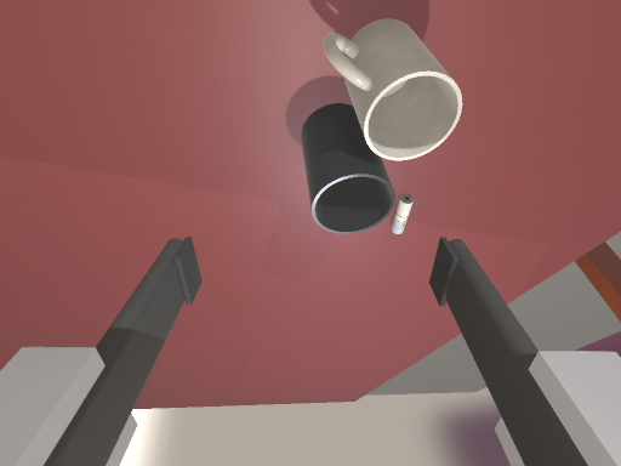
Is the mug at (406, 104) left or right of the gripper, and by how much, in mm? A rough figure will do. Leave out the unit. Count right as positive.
86
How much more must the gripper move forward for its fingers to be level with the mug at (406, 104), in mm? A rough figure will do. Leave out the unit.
219
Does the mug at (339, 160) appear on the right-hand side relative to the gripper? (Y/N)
Y.
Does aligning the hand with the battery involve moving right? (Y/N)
Y.
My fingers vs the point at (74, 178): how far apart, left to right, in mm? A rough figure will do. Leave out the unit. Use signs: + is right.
-276
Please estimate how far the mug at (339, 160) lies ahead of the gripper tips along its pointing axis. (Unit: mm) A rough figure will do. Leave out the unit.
161
